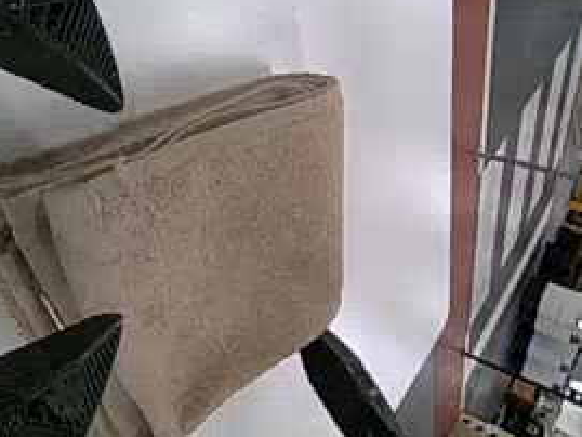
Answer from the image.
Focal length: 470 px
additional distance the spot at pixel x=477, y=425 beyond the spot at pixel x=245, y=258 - 549.7 centimetres
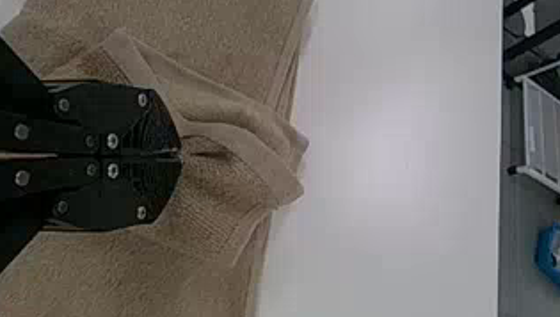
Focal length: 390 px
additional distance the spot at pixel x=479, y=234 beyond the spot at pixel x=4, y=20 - 12.7 centimetres
